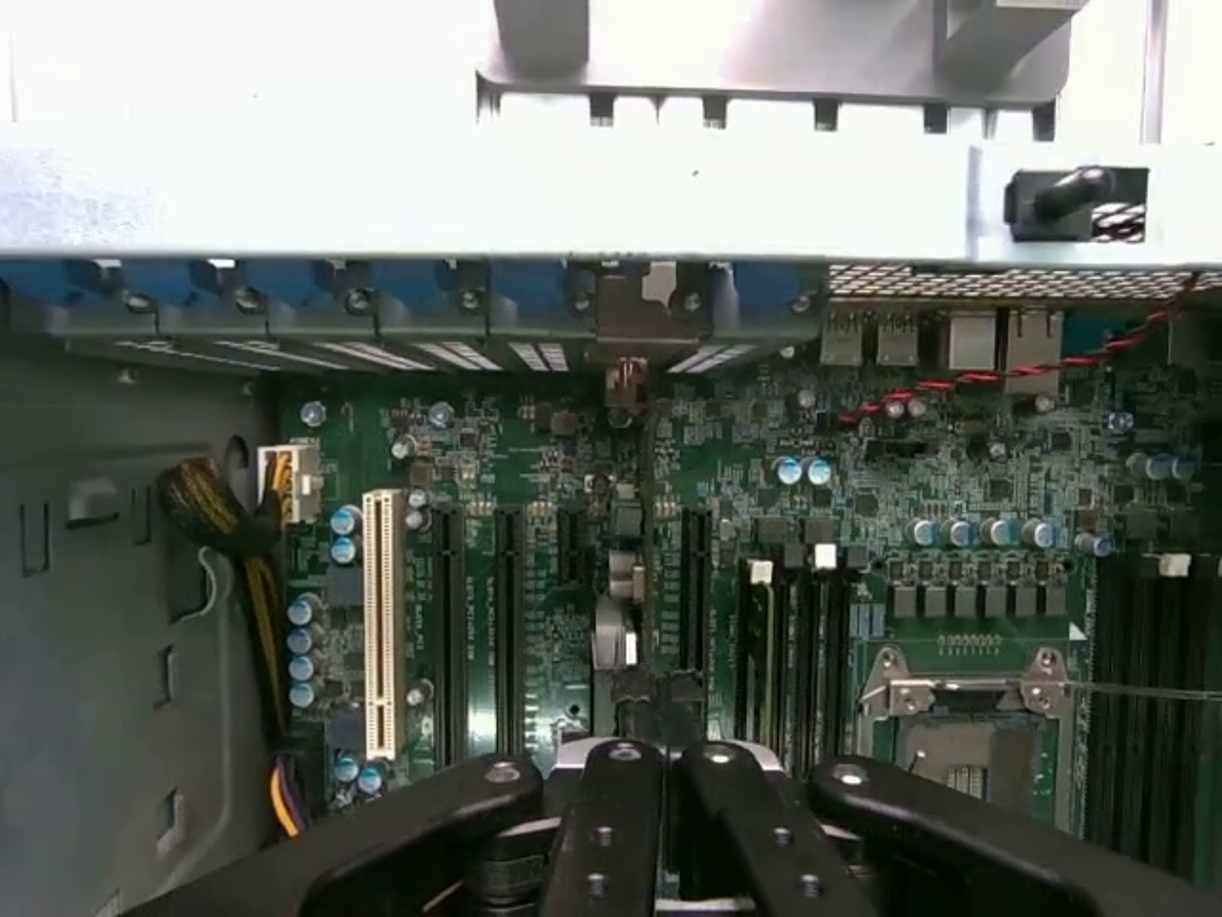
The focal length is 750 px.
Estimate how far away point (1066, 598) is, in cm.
25.5
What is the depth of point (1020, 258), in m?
0.101
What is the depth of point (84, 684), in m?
0.160
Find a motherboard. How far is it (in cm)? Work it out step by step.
Location: (863, 581)
Opposite edges: (289, 565), (1098, 590)
Size in the image = √((1098 − 289)² + (590 − 565)²) = 809 px
Real size ≈ 27.4 cm
Distance = focal length × real size / size in the image = 750 × 27.4 / 809 = 25.4 cm
